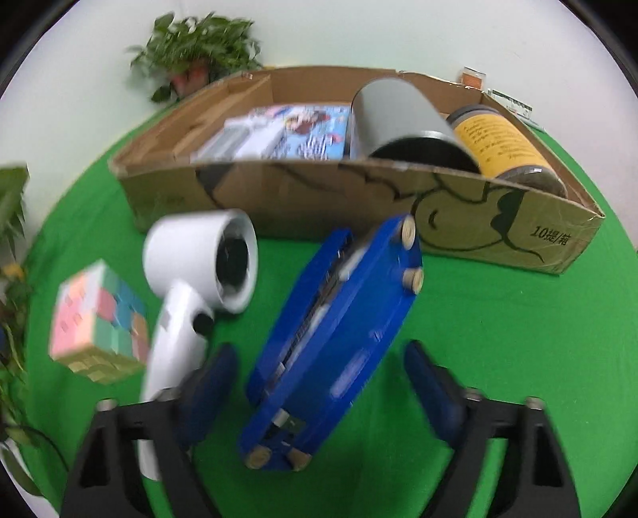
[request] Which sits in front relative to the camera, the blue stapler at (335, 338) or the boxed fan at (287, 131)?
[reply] blue stapler
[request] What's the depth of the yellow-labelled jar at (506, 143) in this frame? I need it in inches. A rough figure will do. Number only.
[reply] 4
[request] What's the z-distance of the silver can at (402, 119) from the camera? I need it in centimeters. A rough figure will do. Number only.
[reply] 12
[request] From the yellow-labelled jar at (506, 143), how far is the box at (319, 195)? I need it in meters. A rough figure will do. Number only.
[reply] 0.13
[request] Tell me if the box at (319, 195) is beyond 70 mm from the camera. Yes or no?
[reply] Yes
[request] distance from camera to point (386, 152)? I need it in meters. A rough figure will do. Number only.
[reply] 0.11
